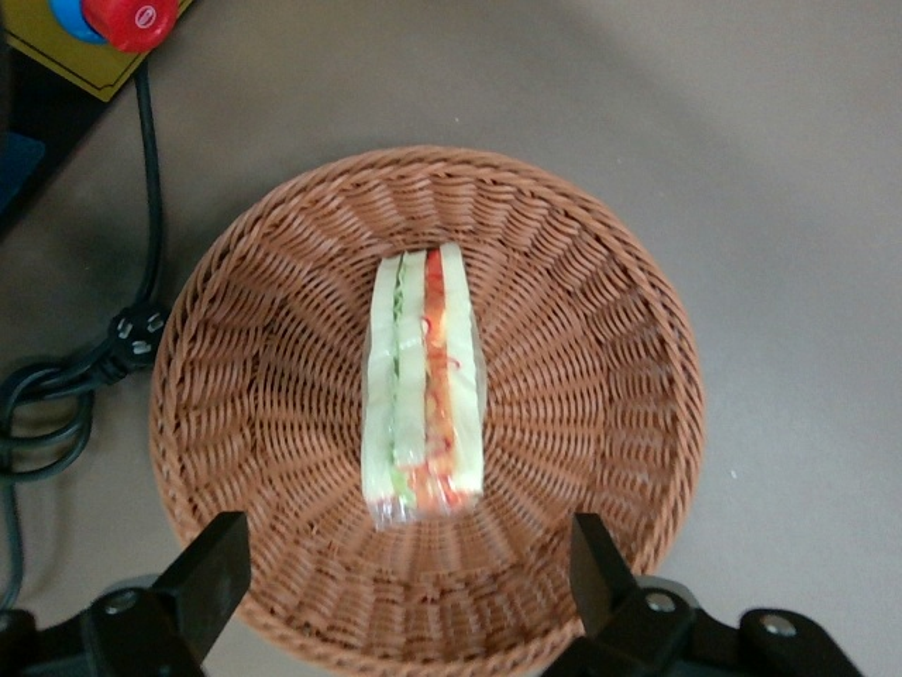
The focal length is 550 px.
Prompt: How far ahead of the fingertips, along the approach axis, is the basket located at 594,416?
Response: about 167 millimetres

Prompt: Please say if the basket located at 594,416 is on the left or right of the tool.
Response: right

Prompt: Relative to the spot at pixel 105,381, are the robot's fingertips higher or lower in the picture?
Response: lower

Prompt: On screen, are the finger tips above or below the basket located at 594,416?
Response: below

